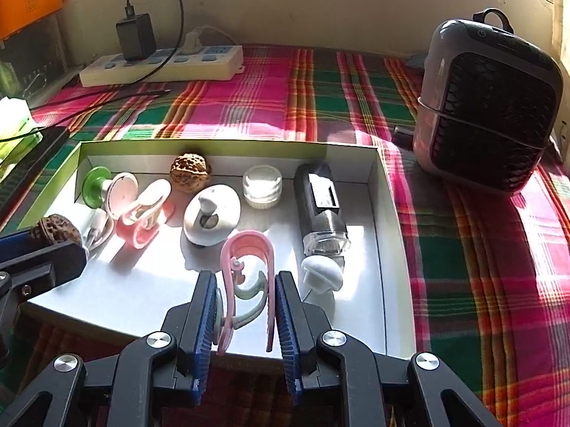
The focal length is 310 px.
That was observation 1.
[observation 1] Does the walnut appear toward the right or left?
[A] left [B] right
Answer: [A] left
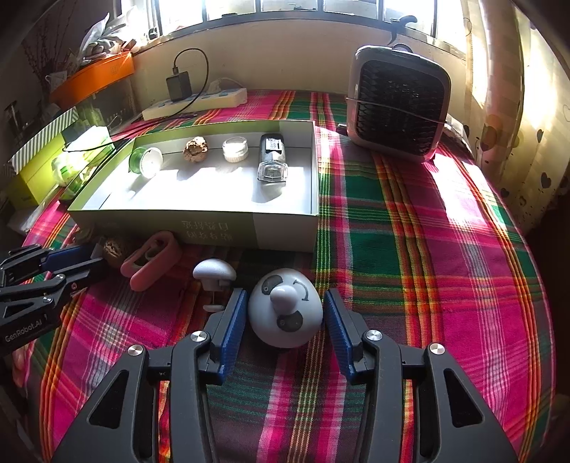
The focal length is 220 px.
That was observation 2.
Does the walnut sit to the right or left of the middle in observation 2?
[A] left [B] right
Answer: [A] left
